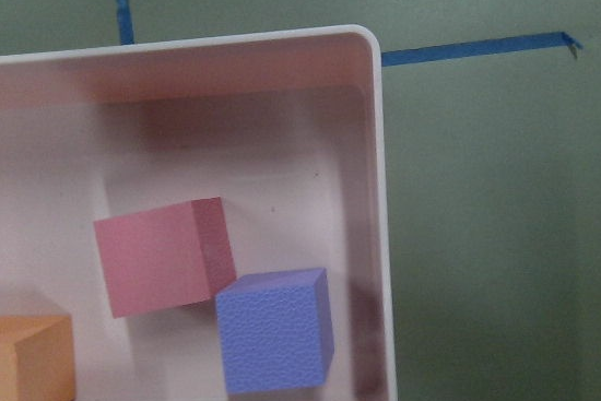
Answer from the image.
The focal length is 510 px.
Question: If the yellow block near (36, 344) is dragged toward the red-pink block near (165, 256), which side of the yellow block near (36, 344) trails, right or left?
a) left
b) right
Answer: a)

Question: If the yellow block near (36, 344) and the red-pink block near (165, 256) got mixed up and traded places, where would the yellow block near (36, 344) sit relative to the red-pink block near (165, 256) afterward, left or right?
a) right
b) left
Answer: a)

